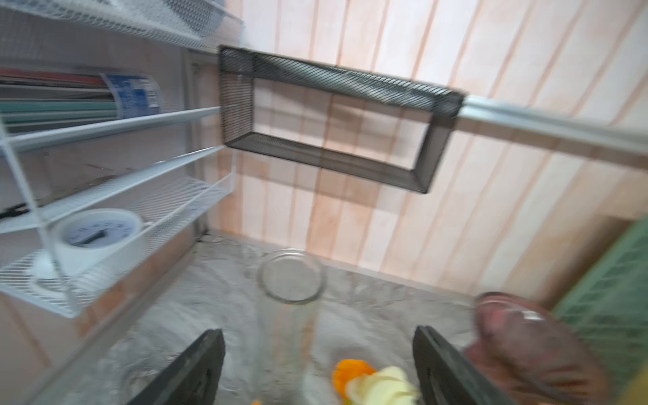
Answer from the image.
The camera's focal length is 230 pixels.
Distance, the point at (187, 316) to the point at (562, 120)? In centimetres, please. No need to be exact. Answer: About 68 cm.
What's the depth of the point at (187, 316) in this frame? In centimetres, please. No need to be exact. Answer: About 38 cm.
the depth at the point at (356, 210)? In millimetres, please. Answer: About 520 mm.
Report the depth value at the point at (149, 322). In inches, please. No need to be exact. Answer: About 14 in.
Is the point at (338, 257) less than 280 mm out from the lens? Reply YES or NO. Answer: NO.
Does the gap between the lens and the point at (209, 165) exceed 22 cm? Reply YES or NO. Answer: YES.
